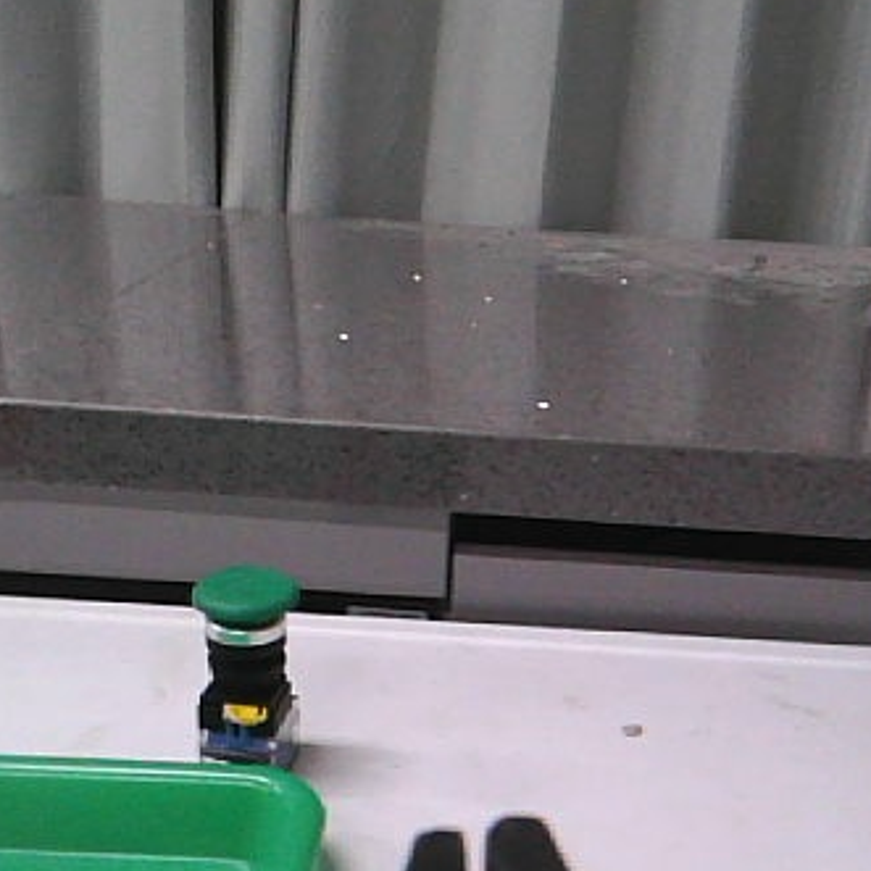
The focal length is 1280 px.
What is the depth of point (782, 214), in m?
1.198
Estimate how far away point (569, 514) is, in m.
0.600
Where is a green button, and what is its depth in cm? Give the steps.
Position in the image: (243, 593)
Endpoints: (193, 597), (298, 597)
Span in pixels = 298 - 193 = 105 px
Actual span ≈ 3.8 cm
Distance = focal length × actual span / span in pixels = 1280 × 3.8 / 105 = 46.3 cm
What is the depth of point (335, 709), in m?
0.550
